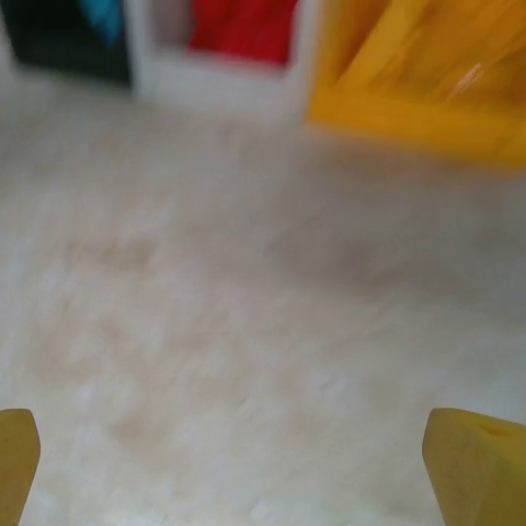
**how far forward along the gripper's axis is the orange bin at x=437, y=77 relative to the finger tips
I need it in millimeters.**
194

**can u tell if the orange bin at x=437, y=77 is left or right of gripper**
right

**Based on the hand-eye camera, up or down to aim at the orange bin at x=437, y=77?**
up

